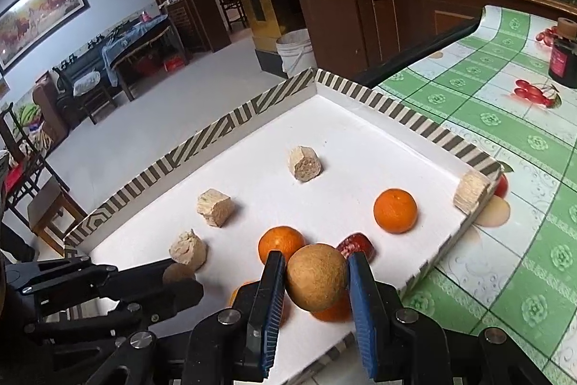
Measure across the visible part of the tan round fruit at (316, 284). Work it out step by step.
Physical span ≈ 2.6 cm
Edges: (316, 243), (316, 311)
Apparent span = 311 − 243 = 68 px
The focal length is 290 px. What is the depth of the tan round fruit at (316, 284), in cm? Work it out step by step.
Distance = focal length × physical span / apparent span = 290 × 2.6 / 68 = 11.1 cm
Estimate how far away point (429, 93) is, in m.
0.314
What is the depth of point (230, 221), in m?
0.235
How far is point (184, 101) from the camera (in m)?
2.383
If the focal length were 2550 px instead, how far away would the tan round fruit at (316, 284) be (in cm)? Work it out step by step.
Distance = focal length × physical span / apparent span = 2550 × 2.6 / 68 = 97.5 cm
